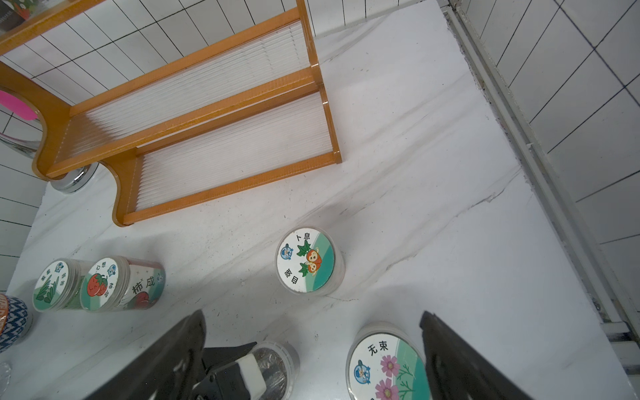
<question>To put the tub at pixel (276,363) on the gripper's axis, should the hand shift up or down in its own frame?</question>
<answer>down</answer>
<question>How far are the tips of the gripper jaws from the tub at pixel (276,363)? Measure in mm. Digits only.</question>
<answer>223</answer>
